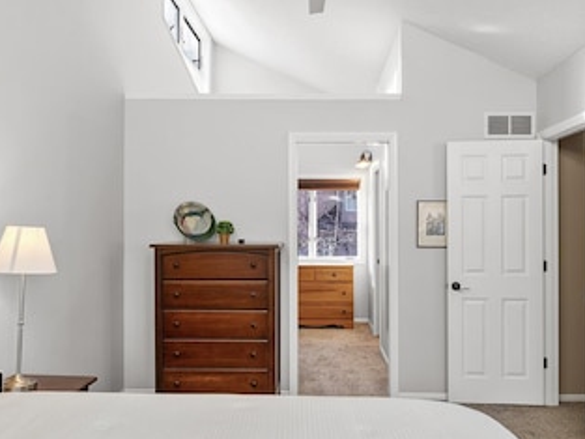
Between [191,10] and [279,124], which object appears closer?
[279,124]

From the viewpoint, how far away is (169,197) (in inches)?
182

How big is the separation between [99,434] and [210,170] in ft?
10.3

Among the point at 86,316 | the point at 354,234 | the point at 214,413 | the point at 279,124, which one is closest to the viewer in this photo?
the point at 214,413

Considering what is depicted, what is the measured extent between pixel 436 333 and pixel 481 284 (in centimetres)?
53

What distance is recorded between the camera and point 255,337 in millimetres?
4066

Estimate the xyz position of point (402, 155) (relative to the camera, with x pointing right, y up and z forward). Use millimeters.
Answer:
(882, 501, 4553)

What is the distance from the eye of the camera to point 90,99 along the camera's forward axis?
154 inches

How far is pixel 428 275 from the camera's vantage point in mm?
4541

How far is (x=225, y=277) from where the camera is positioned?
412cm

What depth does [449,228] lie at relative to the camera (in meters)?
4.44

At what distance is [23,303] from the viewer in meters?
2.78

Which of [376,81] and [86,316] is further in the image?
[376,81]

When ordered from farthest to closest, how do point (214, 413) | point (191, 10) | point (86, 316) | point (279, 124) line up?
point (191, 10), point (279, 124), point (86, 316), point (214, 413)

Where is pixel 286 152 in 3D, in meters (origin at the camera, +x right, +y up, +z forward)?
(-0.04, 0.53, 4.57)

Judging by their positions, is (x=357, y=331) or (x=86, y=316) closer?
(x=86, y=316)

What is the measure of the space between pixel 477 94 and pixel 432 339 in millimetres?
1990

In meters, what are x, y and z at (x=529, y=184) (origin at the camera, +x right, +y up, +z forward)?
(1.84, 0.27, 4.39)

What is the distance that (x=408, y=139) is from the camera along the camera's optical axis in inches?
180

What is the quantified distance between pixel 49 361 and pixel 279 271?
171cm

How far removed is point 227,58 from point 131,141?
13.3 ft

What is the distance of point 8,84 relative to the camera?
2.91 m

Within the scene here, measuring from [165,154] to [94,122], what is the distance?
73 cm
